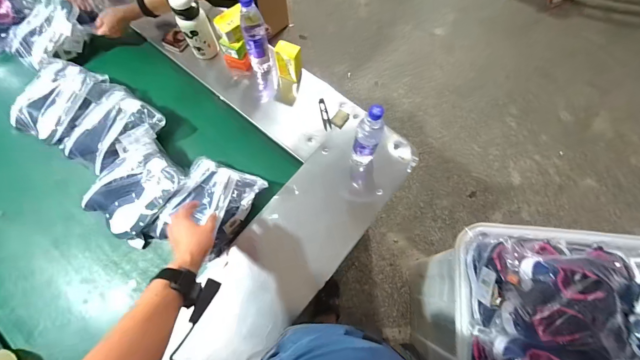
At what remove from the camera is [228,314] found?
0.643 meters

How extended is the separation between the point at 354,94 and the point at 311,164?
3.563 feet

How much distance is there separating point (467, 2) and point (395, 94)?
0.867 metres

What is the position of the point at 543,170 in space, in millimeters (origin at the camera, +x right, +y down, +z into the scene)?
(1254, -55, 1542)

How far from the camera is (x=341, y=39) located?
187.0 cm

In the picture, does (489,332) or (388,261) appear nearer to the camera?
(489,332)

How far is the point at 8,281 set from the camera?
2.236 feet

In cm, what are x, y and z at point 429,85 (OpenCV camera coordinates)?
(69.6, -60.1, 174.4)

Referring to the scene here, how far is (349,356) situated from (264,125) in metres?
0.632

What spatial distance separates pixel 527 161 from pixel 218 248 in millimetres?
1683

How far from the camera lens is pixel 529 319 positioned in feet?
1.717

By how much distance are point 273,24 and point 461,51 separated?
4.367 ft

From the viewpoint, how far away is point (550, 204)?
1487mm

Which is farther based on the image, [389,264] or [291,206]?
[389,264]

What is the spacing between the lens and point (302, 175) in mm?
758

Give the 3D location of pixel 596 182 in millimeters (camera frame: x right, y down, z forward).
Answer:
(1550, 13, 1538)

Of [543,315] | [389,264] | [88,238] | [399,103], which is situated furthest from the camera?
[399,103]

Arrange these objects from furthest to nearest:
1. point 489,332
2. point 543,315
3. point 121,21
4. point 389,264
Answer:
point 389,264, point 121,21, point 489,332, point 543,315

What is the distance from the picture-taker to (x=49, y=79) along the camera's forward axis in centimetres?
75.7

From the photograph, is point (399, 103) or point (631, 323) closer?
point (631, 323)

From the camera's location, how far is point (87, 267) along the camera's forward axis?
0.693m

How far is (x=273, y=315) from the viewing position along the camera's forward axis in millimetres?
665

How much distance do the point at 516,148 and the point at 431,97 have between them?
1.875 ft
